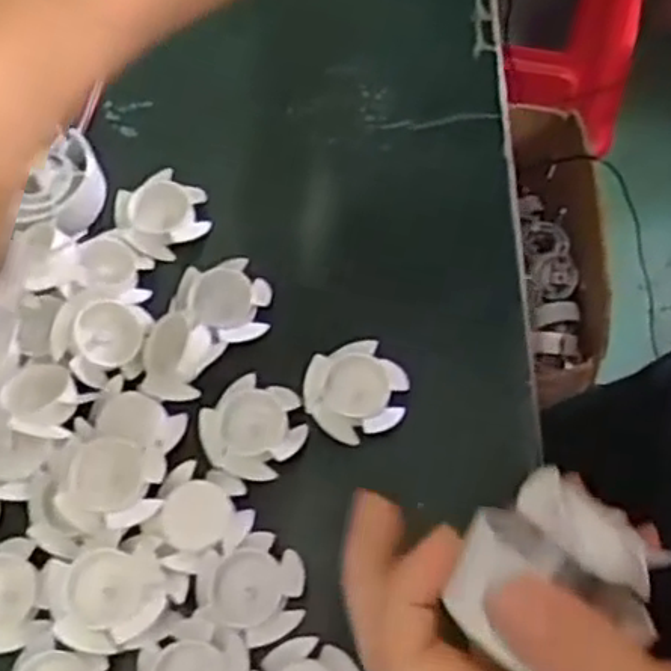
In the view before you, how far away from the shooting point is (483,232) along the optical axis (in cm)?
54.0

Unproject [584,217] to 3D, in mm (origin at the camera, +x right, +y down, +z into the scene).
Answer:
(278, -132, 985)

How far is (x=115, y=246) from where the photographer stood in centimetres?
39.8

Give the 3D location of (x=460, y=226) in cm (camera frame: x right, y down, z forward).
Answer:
(7.6, -6.6, 54.0)

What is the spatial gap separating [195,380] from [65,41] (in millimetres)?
166

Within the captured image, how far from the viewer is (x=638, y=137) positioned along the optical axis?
1.346m

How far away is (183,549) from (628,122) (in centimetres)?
119.9

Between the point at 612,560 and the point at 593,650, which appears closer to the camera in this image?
the point at 593,650

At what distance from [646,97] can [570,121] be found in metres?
0.432

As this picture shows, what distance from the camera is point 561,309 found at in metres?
0.993

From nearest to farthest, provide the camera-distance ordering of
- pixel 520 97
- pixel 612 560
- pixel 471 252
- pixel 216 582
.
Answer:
1. pixel 612 560
2. pixel 216 582
3. pixel 471 252
4. pixel 520 97

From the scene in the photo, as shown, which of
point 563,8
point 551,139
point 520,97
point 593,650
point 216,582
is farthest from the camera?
point 563,8

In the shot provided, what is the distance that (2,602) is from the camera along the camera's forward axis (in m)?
0.349

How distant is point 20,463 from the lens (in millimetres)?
364

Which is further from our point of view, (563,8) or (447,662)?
(563,8)

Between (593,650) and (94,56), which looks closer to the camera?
(593,650)

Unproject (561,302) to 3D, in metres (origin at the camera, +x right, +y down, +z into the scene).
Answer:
(0.254, -0.037, 0.994)

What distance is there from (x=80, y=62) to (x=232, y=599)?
7.80 inches

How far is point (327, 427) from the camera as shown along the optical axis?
36.6 centimetres

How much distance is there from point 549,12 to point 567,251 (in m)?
0.510

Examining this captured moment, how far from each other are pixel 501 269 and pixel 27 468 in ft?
0.994

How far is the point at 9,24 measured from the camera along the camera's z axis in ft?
0.727

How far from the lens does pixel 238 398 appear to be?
0.369 metres
